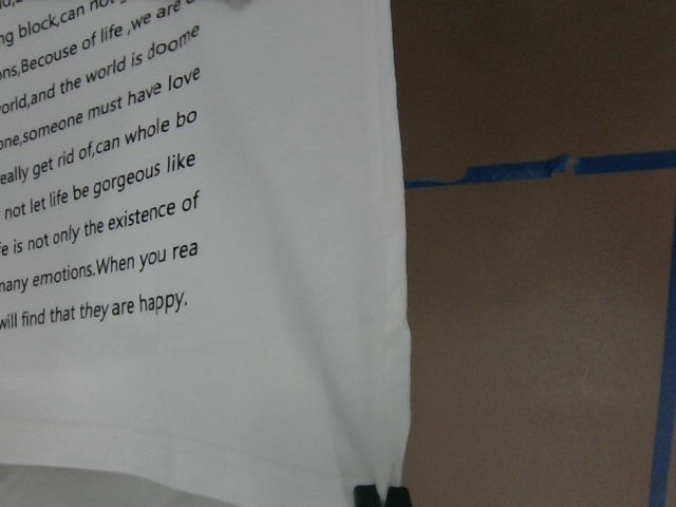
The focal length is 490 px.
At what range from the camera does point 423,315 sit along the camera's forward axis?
1.050 ft

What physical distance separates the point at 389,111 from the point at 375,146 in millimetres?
14

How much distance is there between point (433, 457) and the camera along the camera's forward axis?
347 mm

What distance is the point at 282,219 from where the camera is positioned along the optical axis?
193 millimetres

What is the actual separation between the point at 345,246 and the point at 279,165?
44mm

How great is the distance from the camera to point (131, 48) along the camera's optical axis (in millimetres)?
220

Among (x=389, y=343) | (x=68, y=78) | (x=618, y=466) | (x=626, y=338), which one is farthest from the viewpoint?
(x=618, y=466)

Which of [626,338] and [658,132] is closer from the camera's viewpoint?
[658,132]

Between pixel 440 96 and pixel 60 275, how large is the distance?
0.220 meters

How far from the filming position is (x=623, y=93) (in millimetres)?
264

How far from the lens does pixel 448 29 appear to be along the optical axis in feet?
0.892

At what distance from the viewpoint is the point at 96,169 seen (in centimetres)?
22.1

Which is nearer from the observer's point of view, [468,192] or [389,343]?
[389,343]

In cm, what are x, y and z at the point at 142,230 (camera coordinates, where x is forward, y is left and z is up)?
(21.3, 8.6, 0.9)

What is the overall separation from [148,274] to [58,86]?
10.2cm

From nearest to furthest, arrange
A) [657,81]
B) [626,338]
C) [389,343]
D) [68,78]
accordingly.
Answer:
[389,343] → [68,78] → [657,81] → [626,338]

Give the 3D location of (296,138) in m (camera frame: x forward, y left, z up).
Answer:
(0.194, 0.017, 0.045)

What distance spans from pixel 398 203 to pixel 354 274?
0.031m

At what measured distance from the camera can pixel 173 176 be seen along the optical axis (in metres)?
0.211

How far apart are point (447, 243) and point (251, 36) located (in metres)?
0.168

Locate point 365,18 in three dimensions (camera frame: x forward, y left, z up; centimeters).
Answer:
(18.7, -1.0, 8.9)

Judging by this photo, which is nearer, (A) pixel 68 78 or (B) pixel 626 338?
(A) pixel 68 78

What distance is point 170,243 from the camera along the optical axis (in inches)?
8.25
